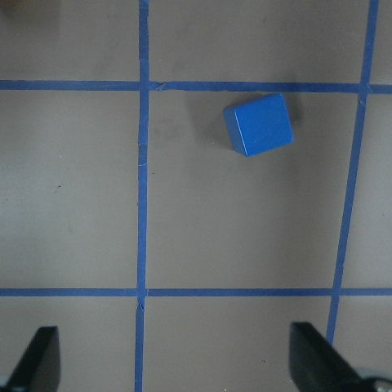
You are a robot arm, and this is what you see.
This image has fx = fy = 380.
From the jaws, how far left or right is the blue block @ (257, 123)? 9.7 cm right.
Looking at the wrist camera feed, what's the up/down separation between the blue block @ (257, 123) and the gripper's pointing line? 10.4 cm up.
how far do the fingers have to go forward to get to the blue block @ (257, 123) About 21.9 cm.
